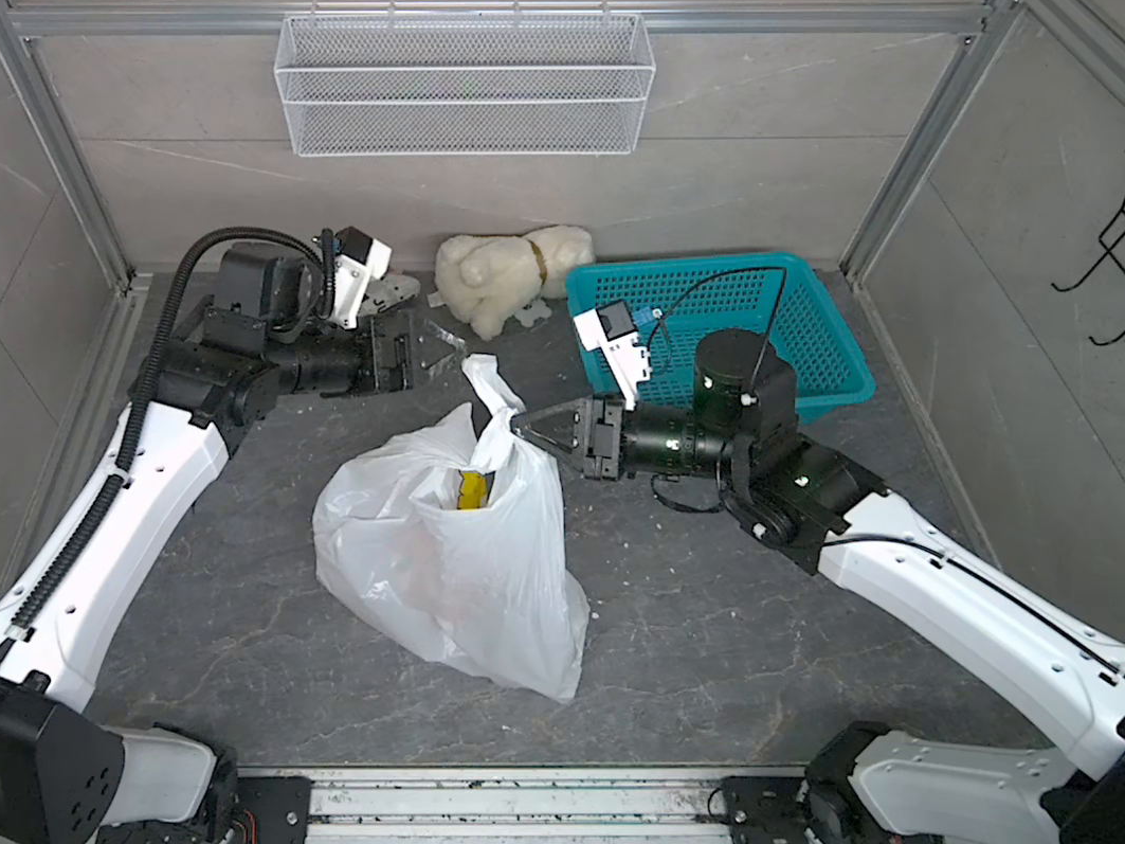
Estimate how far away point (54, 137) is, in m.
1.045
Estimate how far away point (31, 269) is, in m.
1.023
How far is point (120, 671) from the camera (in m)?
0.851
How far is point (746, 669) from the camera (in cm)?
84.7
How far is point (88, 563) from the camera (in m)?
0.446
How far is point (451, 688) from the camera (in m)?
0.831
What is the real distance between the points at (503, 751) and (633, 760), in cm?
13.3
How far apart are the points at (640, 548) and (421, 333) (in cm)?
46.1
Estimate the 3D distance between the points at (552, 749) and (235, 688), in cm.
34.5
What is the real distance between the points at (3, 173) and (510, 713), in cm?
88.9
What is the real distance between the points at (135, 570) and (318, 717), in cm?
44.2
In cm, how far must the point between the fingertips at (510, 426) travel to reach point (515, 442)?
1.6
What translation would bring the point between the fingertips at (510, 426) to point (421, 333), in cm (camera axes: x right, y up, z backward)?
-7.8, 8.2, 3.1
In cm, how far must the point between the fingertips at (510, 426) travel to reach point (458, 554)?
13.3
